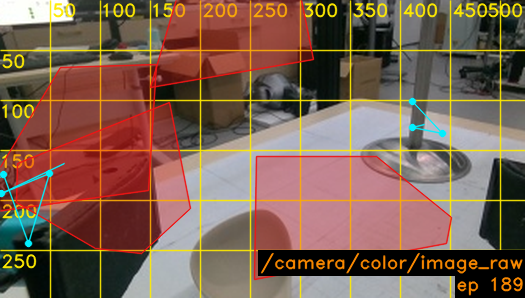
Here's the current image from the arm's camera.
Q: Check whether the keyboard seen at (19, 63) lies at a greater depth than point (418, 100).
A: yes
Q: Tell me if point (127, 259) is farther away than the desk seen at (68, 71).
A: no
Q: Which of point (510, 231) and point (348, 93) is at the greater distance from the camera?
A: point (348, 93)
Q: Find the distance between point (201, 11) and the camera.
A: 2.61 metres
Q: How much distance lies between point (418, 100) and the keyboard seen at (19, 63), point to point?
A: 1.58 metres
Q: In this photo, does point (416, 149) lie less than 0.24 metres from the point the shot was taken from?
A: no
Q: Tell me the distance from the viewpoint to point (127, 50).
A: 1.65 metres
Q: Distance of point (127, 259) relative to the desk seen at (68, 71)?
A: 1.54 metres
